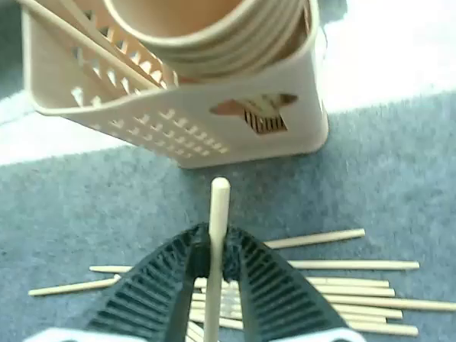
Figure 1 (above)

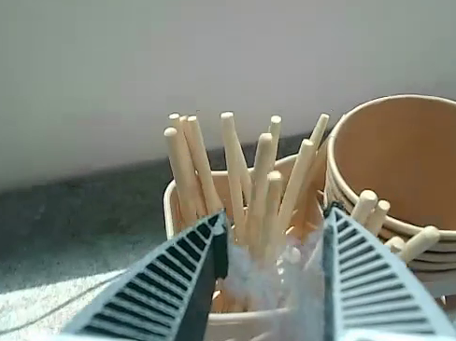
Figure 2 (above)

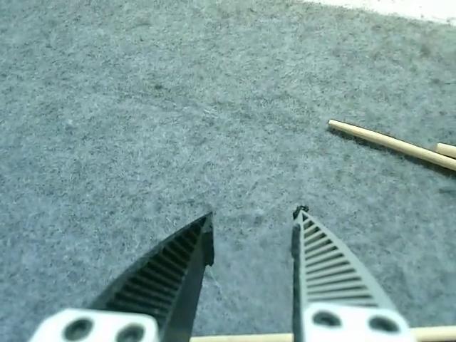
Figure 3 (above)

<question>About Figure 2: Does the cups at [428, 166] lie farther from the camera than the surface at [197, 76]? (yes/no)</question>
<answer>No.</answer>
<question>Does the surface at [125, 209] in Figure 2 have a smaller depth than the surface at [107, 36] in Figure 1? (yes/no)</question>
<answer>No.</answer>
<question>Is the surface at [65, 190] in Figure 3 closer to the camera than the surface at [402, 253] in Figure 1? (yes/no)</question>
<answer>Yes.</answer>
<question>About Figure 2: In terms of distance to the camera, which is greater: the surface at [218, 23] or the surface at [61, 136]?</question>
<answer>The surface at [61, 136].</answer>
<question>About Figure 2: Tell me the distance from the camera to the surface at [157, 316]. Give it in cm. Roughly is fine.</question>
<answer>About 9 cm.</answer>
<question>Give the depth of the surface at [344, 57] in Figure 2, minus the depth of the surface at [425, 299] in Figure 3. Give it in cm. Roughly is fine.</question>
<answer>24 cm.</answer>
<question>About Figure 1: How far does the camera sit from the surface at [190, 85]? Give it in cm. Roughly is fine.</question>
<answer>About 15 cm.</answer>
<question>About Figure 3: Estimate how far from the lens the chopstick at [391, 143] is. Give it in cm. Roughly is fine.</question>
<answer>About 18 cm.</answer>
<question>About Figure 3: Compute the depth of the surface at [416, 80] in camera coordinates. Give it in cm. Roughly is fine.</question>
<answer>About 20 cm.</answer>
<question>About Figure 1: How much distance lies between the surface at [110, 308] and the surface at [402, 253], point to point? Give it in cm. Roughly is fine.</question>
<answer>About 24 cm.</answer>
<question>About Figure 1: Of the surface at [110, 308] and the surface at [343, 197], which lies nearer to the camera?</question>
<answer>The surface at [110, 308].</answer>
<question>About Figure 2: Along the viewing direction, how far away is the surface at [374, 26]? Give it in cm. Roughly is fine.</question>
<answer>About 37 cm.</answer>
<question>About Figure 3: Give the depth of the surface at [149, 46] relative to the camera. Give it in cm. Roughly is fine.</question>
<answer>About 23 cm.</answer>
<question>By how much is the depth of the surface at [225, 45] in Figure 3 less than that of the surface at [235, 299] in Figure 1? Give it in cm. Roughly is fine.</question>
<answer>6 cm.</answer>
